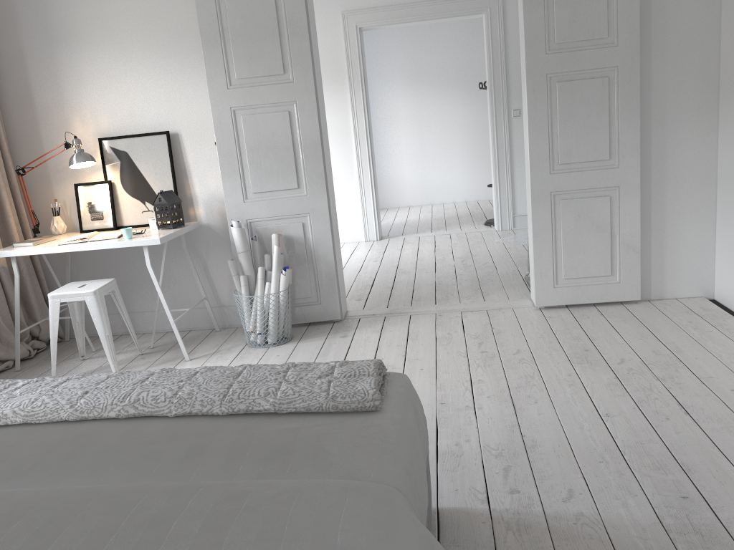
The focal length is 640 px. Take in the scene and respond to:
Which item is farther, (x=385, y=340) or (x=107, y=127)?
(x=107, y=127)

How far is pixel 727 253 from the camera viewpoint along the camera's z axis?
3.89m

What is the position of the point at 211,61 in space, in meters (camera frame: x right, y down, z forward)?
(-0.97, -1.31, 3.95)

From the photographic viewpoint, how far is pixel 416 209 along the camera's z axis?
378 inches

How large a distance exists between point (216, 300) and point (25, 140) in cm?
169

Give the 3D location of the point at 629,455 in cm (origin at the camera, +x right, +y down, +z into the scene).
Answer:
(98, 68, 237)

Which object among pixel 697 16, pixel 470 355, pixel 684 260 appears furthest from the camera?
pixel 684 260

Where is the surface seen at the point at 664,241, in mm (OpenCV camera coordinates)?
(1904, -199, 4073)

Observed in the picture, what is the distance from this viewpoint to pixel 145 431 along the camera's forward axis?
5.53 ft

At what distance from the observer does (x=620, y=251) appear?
13.3ft

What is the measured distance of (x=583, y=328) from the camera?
3.77m

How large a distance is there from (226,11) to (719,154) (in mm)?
3148

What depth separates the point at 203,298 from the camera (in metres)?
4.36

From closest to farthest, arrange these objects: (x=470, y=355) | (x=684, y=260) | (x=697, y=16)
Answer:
(x=470, y=355) → (x=697, y=16) → (x=684, y=260)

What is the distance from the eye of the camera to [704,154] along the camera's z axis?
392cm

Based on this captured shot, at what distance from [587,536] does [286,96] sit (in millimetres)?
3065

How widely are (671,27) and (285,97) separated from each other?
2.37 m

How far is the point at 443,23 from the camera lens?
9.33 metres

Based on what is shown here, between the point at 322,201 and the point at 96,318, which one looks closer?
the point at 96,318

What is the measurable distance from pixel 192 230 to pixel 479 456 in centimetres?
271

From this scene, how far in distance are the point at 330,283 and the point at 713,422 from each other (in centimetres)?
246

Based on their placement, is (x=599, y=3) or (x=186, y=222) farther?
(x=186, y=222)

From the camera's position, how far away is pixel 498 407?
2.85 m
